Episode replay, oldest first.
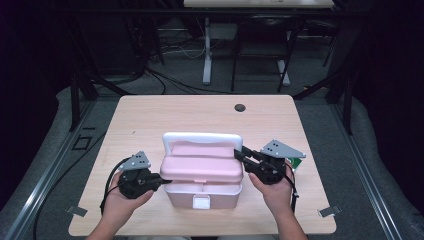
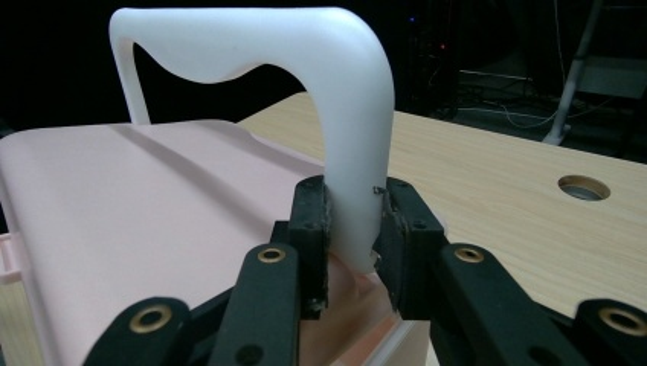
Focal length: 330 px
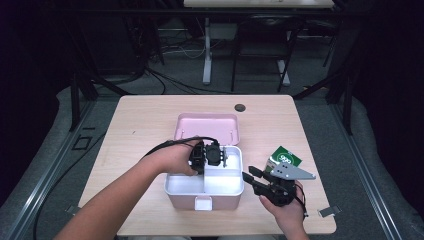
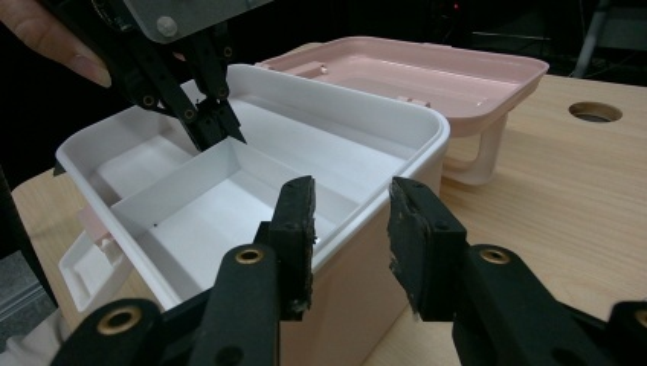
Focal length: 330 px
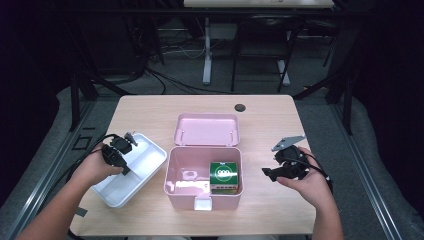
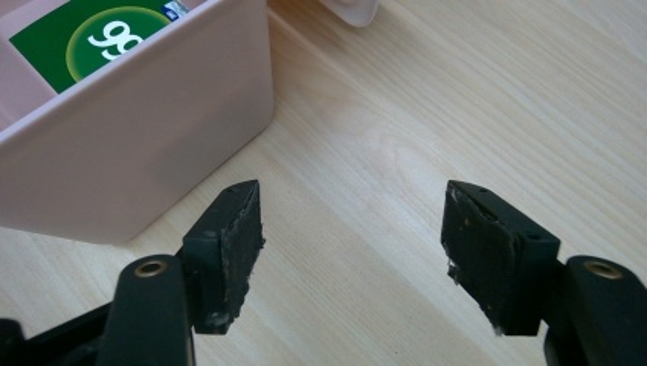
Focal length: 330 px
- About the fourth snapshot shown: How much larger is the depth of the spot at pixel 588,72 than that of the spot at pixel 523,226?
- 48 in, approximately.
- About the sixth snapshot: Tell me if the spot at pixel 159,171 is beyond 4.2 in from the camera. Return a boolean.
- true
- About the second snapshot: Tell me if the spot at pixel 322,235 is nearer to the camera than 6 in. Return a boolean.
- true
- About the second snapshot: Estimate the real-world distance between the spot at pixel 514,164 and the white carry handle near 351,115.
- ~17 in
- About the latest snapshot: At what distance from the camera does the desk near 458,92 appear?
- It's 10 in away.
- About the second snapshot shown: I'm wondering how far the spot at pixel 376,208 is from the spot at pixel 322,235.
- Looks like 1 in.
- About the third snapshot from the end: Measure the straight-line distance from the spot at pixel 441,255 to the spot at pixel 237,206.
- I'd say 5 in.
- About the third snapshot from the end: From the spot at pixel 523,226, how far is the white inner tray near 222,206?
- About 9 in, straight-line.
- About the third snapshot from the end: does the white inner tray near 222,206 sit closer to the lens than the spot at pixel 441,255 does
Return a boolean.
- false
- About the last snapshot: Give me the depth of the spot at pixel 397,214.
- The spot at pixel 397,214 sits about 9 in away.
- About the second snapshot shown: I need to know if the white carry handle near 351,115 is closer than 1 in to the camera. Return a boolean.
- false
